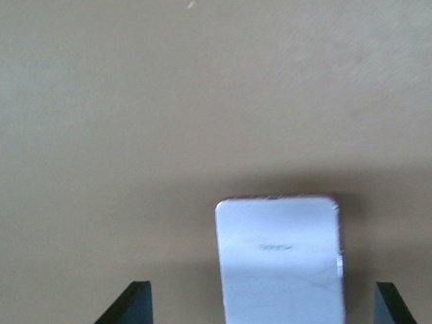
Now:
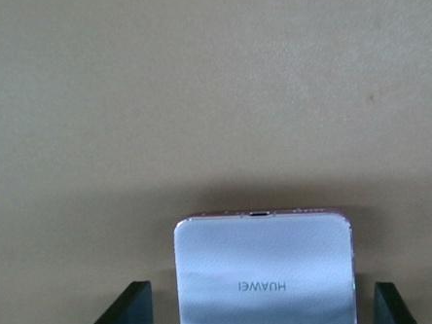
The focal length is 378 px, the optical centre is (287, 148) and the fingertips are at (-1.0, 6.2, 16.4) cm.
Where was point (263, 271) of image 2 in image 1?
[276, 237]
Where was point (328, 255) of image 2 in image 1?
[321, 227]
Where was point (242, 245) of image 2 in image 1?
[261, 219]
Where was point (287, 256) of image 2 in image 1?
[292, 227]
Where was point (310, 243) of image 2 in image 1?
[308, 219]
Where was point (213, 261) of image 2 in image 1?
[242, 230]
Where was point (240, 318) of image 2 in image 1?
[261, 269]
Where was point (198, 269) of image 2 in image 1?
[231, 235]
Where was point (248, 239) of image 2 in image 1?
[265, 215]
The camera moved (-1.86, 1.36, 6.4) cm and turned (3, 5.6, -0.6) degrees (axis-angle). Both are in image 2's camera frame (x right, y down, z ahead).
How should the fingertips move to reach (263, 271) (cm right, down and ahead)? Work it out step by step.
Same point in image 1: (276, 237)
Lens distortion: small
Corrected for the turn = (276, 237) rotated by (-3, -5.6, 0.6) degrees = (237, 259)
Shift in x = 237 − 263 = -26 px
Pixels from centre = 237 − 287 = -50 px
Depth = (focal length × move right − pixels from centre × move ahead) ÷ shift = (378 × (-1.86) − (-50) × 6.4) ÷ (-26) = (-703.08 − (-320)) ÷ (-26) = -383.08 ÷ (-26) = 14.7 cm
Right of the camera = (x − centre x) × depth ÷ focal length = (263 − 287) × 14.7 ÷ 378 = -0.9 cm
Down from the camera = (y − centre y) × depth ÷ focal length = (271 − 148) × 14.7 ÷ 378 = 4.8 cm
From the fingertips = (right, down, depth) − fingertips = (-0.9, 4.8, 14.7) − (-1.0, 6.2, 16.4) = (0.1, -1.4, -1.7) cm
Would the fingertips close on that exact spot? maybe
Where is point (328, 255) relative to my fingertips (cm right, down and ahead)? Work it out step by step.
Same point in image 1: (321, 227)
Lens distortion: small
Corrected for the turn = (321, 227) rotated by (-3, -5.6, 0.6) degrees = (283, 248)
Shift in x = 283 − 328 = -45 px
Pixels from centre = 283 − 287 = -4 px
Depth = (focal length × move right − pixels from centre × move ahead) ÷ shift = (378 × (-1.86) − (-4) × 6.4) ÷ (-45) = (-703.08 − (-25.6)) ÷ (-45) = -677.48 ÷ (-45) = 15.1 cm
Right of the camera = (x − centre x) × depth ÷ focal length = (328 − 287) × 15.1 ÷ 378 = 1.6 cm
Down from the camera = (y − centre y) × depth ÷ focal length = (255 − 148) × 15.1 ÷ 378 = 4.3 cm
From the fingertips = (right, down, depth) − fingertips = (1.6, 4.3, 15.1) − (-1.0, 6.2, 16.4) = (2.6, -1.9, -1.3) cm
Would the fingertips close on that exact spot? no
